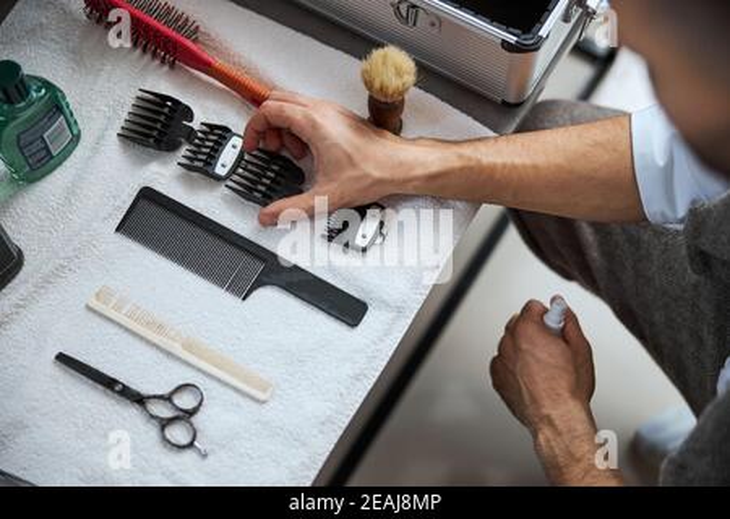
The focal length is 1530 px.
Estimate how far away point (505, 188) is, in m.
1.393
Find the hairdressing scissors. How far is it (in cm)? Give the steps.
Position in the image: (154, 404)
Endpoints: (55, 356), (206, 453)
Apparent size = √((206 - 55)² + (453 - 356)²) = 179 px
Real size ≈ 15.1 cm
Depth = focal length × real size / apparent size = 1530 × 15.1 / 179 = 129.1 cm
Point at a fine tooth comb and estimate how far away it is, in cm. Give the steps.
Position in the image: (227, 257)
Endpoints: (127, 211), (364, 315)
Apparent size = √((364 - 127)² + (315 - 211)²) = 259 px
Real size ≈ 22.8 cm
Depth = focal length × real size / apparent size = 1530 × 22.8 / 259 = 134.7 cm
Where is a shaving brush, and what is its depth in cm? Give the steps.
Position in the image: (388, 86)
Endpoints: (388, 130), (390, 46)
Apparent size = √((390 - 388)² + (130 - 46)²) = 84 px
Real size ≈ 7.3 cm
Depth = focal length × real size / apparent size = 1530 × 7.3 / 84 = 133.0 cm
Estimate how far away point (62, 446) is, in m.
1.273
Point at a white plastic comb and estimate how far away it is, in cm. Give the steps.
Position in the image: (179, 344)
Endpoints: (94, 295), (270, 394)
Apparent size = √((270 - 94)² + (394 - 295)²) = 202 px
Real size ≈ 17.2 cm
Depth = focal length × real size / apparent size = 1530 × 17.2 / 202 = 130.3 cm
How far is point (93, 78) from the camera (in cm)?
141.5
